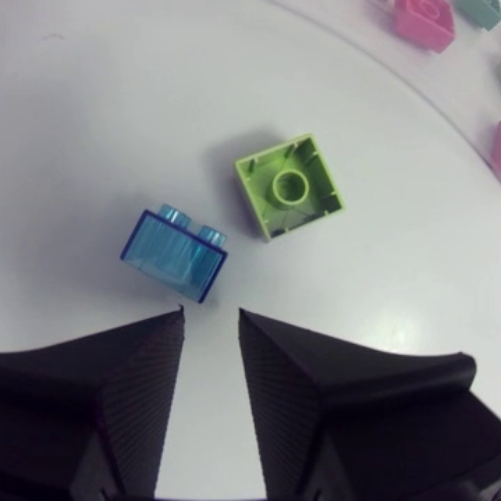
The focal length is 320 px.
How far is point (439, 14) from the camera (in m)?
0.11
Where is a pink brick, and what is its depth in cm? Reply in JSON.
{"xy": [425, 16], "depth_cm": 10.7}
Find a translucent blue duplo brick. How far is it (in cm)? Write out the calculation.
Location: (180, 256)
Endpoints: (135, 229), (217, 271)
Apparent span = √((217 - 135)² + (271 - 229)²) = 92 px
Physical span ≈ 3.1 cm
Depth = focal length × physical span / apparent span = 320 × 3.1 / 92 = 10.8 cm
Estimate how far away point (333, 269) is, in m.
0.13
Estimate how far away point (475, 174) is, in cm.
12.7
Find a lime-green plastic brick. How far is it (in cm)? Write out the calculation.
Location: (285, 178)
Endpoints: (249, 202), (327, 168)
Apparent span = √((327 - 249)² + (202 - 168)²) = 85 px
Physical span ≈ 3.2 cm
Depth = focal length × physical span / apparent span = 320 × 3.2 / 85 = 12.0 cm
